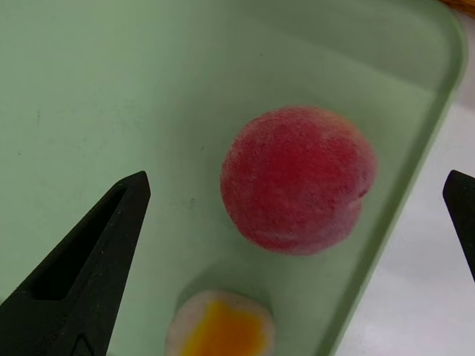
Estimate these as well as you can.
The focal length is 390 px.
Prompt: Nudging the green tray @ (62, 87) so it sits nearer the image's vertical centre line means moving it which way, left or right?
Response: Right.

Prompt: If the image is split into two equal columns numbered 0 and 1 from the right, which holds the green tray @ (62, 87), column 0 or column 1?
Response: Column 1.

